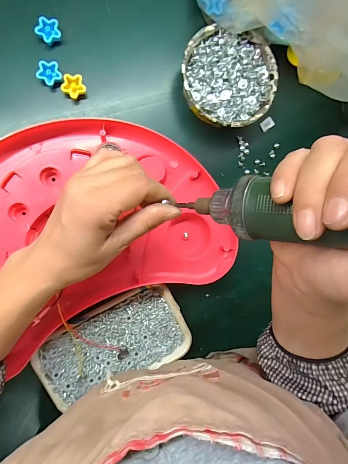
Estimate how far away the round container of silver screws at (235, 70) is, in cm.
35.9
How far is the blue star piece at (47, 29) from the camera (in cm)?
33.3
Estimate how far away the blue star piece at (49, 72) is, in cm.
33.5
